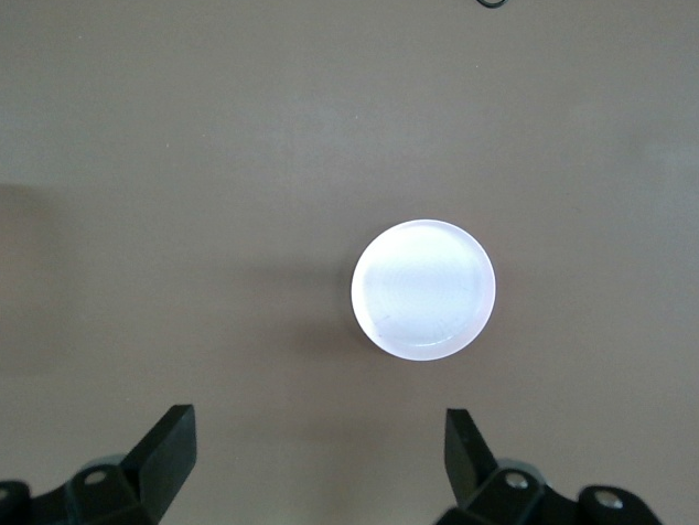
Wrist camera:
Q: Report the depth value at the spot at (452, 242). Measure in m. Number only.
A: 0.551
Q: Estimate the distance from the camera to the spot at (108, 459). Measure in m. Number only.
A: 0.595
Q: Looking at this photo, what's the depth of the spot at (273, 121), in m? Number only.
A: 0.534
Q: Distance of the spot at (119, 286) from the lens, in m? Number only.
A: 0.563
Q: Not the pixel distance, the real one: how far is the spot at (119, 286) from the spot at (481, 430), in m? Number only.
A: 0.529
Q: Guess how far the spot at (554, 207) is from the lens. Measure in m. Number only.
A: 0.548
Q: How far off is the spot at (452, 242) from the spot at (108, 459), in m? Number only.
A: 0.562
